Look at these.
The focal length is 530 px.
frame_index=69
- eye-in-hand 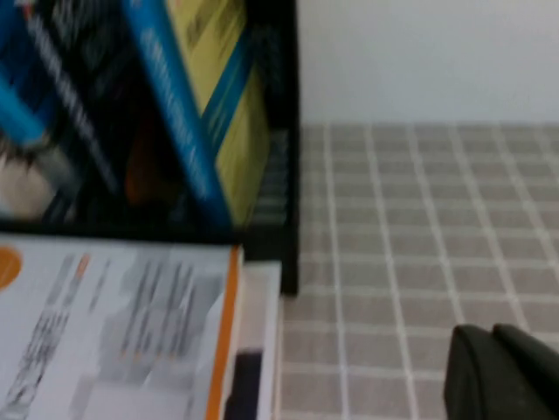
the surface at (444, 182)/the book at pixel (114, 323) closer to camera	book at pixel (114, 323)
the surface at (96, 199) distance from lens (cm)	44.5
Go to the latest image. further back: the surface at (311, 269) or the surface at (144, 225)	surface at (311, 269)
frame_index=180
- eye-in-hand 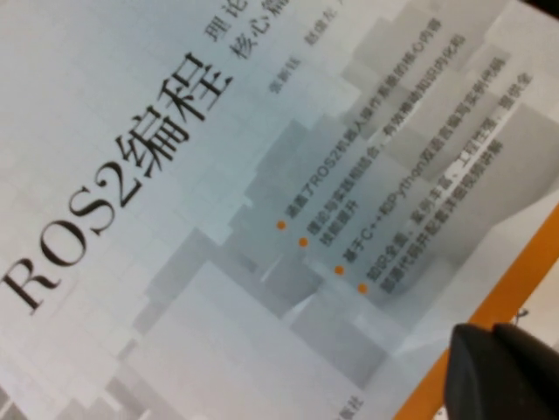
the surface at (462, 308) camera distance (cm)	13.7
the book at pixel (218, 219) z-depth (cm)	15.6
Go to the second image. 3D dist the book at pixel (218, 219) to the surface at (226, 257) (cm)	1.2
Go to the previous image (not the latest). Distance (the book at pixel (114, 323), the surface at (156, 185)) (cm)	15.9
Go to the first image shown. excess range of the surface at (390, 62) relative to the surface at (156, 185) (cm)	10.4
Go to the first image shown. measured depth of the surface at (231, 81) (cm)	45.1
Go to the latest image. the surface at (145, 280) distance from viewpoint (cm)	15.8
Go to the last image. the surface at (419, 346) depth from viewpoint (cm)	13.7
